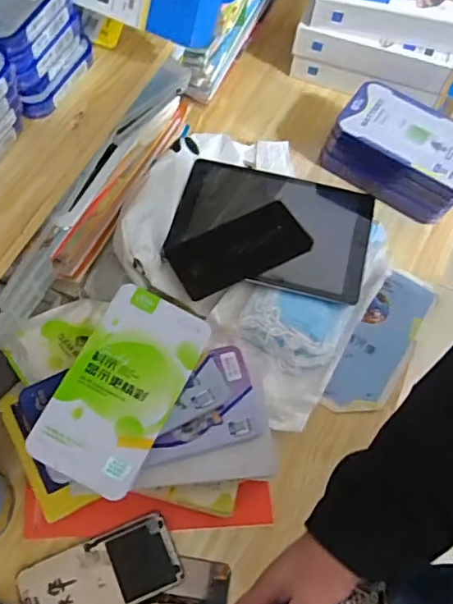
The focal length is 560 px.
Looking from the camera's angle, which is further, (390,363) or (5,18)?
(390,363)

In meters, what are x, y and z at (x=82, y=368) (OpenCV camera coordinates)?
(-0.139, 0.064, 0.523)

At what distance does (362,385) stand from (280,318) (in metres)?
0.126

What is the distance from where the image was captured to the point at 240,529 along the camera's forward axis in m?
0.592

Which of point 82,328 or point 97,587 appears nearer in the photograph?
point 97,587

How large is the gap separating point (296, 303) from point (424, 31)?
15.31 inches

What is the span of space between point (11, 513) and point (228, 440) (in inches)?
9.48

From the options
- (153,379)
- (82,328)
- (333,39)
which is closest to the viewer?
(153,379)

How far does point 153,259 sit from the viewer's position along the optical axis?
659 mm

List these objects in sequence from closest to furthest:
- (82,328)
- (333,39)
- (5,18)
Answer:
(5,18)
(82,328)
(333,39)

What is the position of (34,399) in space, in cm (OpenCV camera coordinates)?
(-18.6, 9.4, 52.1)

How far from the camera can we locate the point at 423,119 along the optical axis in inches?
28.83

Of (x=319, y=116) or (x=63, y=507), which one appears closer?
(x=63, y=507)

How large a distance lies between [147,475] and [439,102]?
632 mm

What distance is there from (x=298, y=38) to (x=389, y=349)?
1.447ft

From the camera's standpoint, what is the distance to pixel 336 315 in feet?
2.182

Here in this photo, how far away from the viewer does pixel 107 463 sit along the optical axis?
49.9cm

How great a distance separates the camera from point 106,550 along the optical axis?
1.836 feet

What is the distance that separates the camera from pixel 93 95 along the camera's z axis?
19.81 inches

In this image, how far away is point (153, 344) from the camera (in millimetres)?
540

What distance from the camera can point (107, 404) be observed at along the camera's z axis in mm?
515

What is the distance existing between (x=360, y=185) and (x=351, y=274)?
145mm

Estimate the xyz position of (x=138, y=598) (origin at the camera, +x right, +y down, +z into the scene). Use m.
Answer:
(-0.089, 0.300, 0.542)
